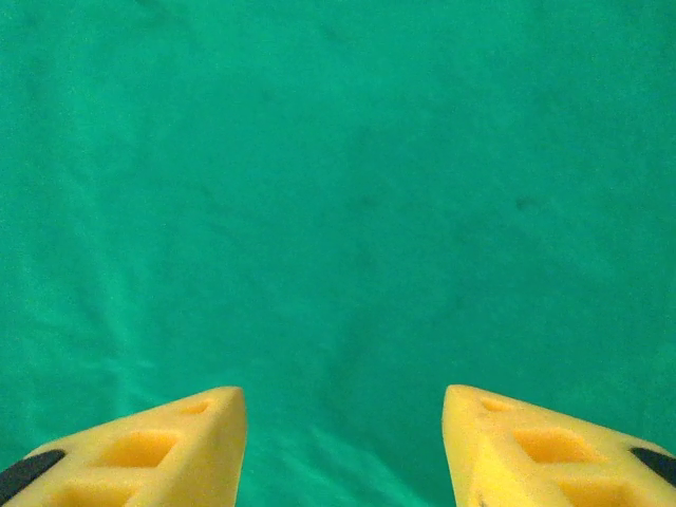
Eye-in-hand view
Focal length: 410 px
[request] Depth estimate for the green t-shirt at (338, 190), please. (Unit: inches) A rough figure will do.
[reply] 9 in
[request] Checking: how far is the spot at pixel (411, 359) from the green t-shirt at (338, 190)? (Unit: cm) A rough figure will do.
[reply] 10 cm
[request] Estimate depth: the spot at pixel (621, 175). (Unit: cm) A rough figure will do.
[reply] 18 cm
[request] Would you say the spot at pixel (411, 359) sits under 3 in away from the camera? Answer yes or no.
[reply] no
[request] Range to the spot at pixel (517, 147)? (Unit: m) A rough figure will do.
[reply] 0.20 m
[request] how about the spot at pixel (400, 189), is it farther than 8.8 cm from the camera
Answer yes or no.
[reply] yes
